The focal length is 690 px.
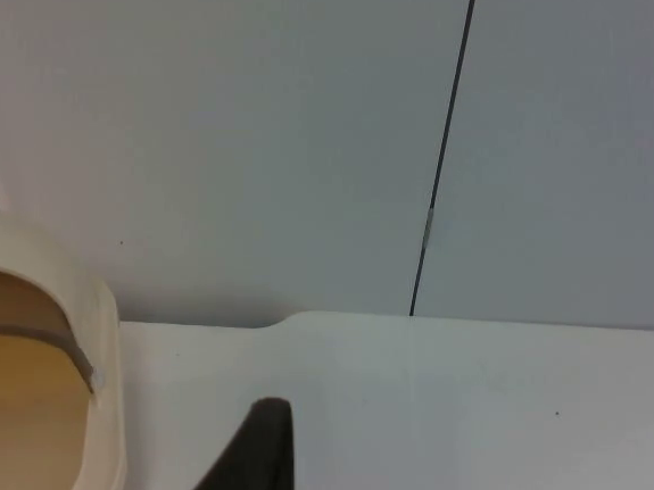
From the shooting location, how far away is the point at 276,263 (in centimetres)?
70.5

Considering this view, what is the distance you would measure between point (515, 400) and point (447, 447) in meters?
0.09

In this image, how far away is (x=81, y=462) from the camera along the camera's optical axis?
1.447ft

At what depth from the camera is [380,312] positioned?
2.477ft

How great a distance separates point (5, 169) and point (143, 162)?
0.13m

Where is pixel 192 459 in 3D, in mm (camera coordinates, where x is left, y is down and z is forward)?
(118, 189, 608)

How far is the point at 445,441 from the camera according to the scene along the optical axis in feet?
2.08

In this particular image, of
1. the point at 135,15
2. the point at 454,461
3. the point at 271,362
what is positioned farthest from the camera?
the point at 271,362

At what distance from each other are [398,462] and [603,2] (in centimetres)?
40.4

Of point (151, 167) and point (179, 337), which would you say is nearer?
point (151, 167)

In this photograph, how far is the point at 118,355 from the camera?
0.51 m

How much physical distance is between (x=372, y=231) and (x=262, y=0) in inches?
9.74

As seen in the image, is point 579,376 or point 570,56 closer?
point 570,56

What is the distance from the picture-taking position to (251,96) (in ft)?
1.84

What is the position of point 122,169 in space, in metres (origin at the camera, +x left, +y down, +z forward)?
(0.183, -0.067, 0.624)

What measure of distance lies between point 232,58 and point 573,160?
0.977ft

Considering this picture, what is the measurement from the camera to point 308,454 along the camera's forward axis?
617 mm

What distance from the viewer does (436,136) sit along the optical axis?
1.914ft

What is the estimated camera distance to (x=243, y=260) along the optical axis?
704 mm

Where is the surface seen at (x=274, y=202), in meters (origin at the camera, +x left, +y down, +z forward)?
(0.049, -0.039, 0.645)

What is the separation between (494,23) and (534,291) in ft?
1.02

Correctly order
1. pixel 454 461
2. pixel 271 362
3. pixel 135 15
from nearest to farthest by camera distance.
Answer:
pixel 135 15 < pixel 454 461 < pixel 271 362

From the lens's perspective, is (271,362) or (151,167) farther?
(271,362)
